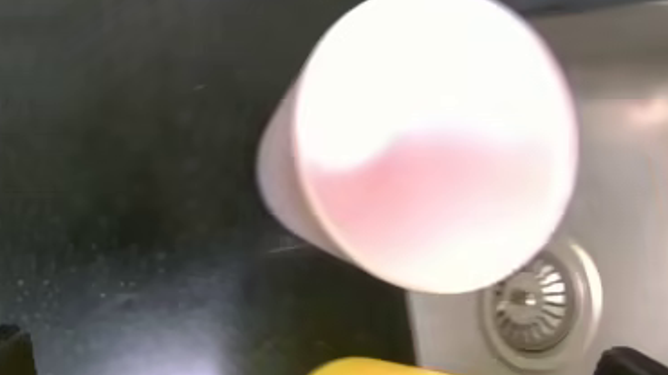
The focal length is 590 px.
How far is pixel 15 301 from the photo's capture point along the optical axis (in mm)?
186

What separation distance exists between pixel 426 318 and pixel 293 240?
0.068m

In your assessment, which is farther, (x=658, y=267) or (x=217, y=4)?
(x=658, y=267)

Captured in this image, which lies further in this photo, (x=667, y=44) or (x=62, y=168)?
(x=667, y=44)

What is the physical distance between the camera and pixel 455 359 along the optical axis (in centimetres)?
25.4

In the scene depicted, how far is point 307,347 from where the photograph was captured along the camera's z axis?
0.226 m

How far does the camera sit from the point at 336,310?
0.233 m

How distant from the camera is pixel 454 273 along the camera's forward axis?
0.495 ft

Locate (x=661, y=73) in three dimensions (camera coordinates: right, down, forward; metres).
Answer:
(0.172, -0.060, 0.325)

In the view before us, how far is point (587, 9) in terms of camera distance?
31.3 centimetres

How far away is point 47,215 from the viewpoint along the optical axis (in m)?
0.194

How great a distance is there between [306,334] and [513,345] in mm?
103

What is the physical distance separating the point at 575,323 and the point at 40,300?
233 millimetres

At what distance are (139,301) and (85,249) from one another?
0.027 m

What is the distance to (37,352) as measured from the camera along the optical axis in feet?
0.613

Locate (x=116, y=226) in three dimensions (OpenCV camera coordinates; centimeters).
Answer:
(-7.8, 1.4, 20.3)

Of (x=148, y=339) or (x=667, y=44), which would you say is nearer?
(x=148, y=339)
